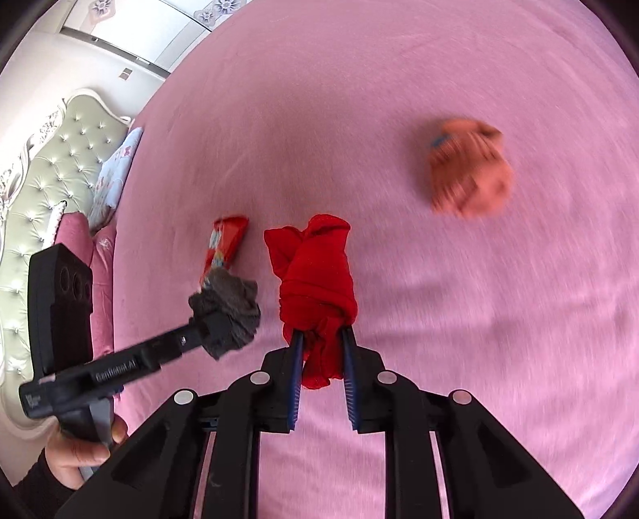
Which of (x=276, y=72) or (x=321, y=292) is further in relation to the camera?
(x=276, y=72)

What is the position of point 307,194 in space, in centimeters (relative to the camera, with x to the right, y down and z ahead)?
(-1.1, -5.7, 21.2)

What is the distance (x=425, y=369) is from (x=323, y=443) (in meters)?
0.103

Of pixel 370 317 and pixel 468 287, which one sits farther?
pixel 370 317

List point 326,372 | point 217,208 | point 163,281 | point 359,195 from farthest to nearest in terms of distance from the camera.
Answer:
point 163,281 → point 217,208 → point 359,195 → point 326,372

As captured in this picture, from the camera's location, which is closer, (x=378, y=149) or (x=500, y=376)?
(x=500, y=376)

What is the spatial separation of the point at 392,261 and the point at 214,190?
0.252m

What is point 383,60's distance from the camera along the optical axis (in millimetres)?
193

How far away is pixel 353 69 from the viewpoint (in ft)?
0.695

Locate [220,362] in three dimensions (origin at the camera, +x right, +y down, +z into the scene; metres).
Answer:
(-0.107, 0.110, 0.239)

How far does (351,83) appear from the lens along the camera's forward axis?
0.209m

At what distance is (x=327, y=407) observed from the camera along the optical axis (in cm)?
16.6

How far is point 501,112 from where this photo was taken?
0.128m

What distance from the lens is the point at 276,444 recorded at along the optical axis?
0.599 feet

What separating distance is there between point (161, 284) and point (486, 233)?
0.436m

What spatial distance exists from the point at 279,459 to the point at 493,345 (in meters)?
0.207

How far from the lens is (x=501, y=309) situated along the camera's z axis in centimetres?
11.8

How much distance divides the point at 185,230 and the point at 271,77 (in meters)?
0.264

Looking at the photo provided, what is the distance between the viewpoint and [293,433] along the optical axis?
17.6cm

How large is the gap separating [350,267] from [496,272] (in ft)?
0.331

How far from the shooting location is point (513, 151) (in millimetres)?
123

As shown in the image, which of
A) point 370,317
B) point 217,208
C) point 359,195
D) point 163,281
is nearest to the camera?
point 370,317

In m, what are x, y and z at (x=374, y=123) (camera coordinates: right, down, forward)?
(0.047, -0.116, 0.187)
